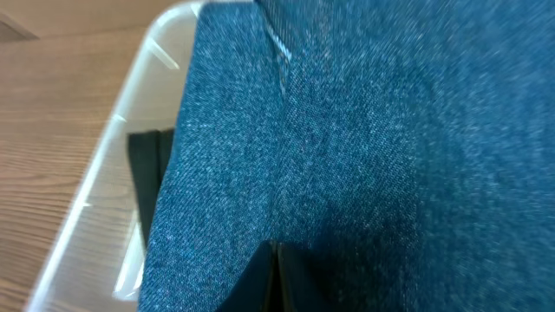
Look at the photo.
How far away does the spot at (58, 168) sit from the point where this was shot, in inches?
14.4 inches
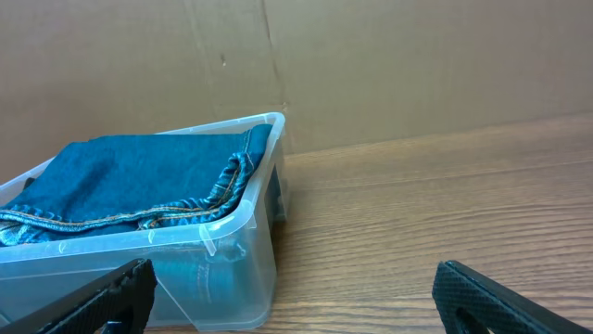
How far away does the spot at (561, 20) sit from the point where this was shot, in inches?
19.3 inches
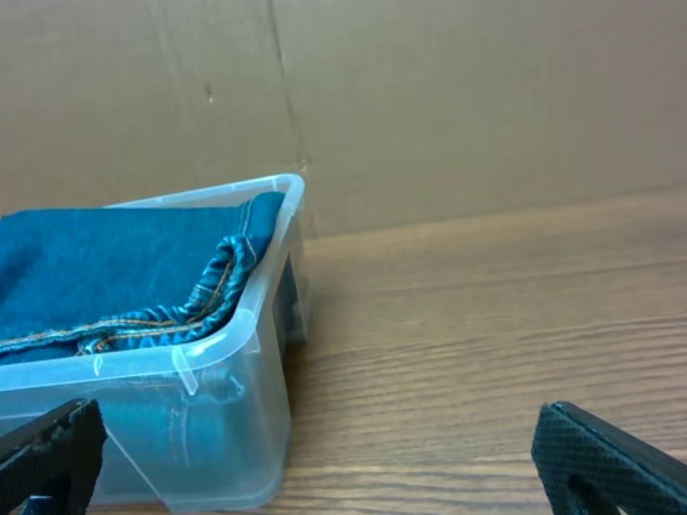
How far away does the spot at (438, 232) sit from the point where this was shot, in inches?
23.0 inches
